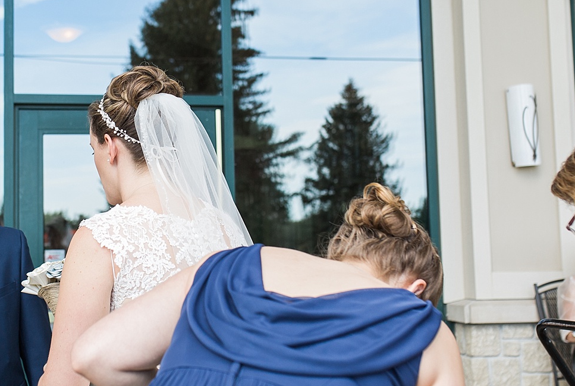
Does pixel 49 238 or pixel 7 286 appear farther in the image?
pixel 49 238

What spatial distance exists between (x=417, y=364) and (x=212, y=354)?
1.24 ft

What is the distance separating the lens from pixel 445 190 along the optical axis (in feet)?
15.1

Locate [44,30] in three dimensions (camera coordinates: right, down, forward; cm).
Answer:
(-165, -111, 448)

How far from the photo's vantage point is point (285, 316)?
1.22 metres

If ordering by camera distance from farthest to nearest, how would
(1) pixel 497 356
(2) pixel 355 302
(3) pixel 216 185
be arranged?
(1) pixel 497 356 > (3) pixel 216 185 > (2) pixel 355 302

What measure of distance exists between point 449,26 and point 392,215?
3460 millimetres

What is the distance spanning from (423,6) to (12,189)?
10.1 ft

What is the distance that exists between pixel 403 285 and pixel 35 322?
5.41 feet

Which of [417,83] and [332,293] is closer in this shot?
[332,293]

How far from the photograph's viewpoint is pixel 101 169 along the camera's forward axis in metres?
2.20

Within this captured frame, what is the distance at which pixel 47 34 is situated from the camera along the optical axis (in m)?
4.48

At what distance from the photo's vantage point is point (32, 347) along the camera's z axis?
8.45 feet

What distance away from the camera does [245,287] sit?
128 cm

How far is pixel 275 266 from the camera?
134 centimetres

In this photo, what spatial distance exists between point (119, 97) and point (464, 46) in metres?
2.96

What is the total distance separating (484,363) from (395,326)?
328 cm

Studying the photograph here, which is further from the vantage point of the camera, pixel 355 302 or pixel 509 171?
pixel 509 171

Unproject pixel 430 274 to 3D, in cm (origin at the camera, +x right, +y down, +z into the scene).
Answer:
(33, 19, 159)

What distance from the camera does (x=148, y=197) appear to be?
2.10 metres

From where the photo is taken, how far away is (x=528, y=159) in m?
4.39

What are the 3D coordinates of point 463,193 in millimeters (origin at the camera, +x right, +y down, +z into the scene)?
(1155, 2, 4543)

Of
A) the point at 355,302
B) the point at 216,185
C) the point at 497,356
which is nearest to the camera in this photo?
the point at 355,302
